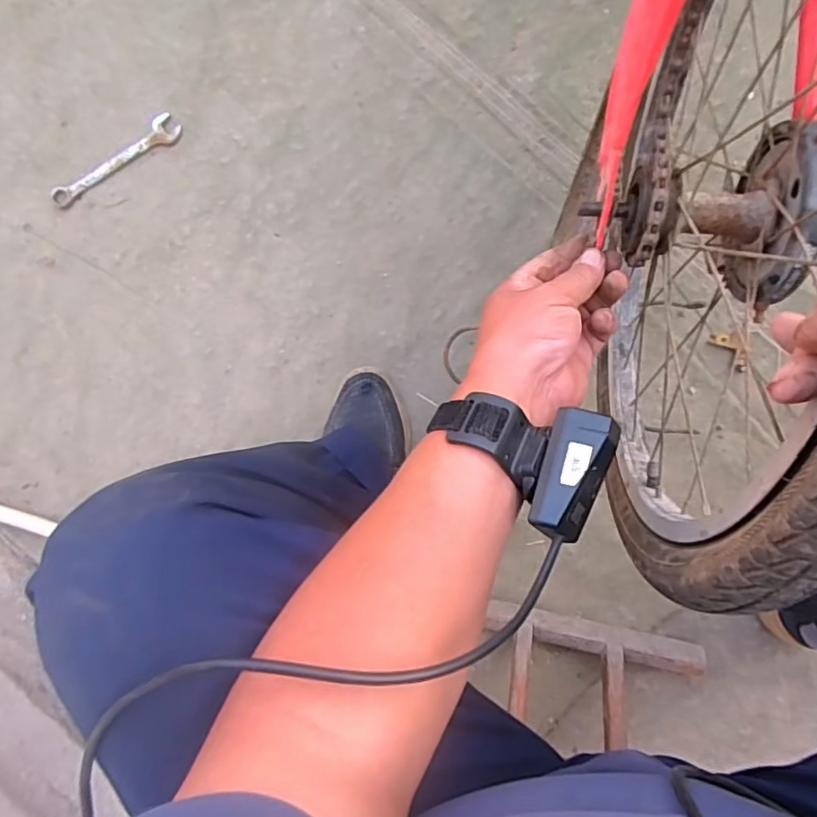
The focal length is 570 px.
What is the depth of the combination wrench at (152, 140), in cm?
69.9
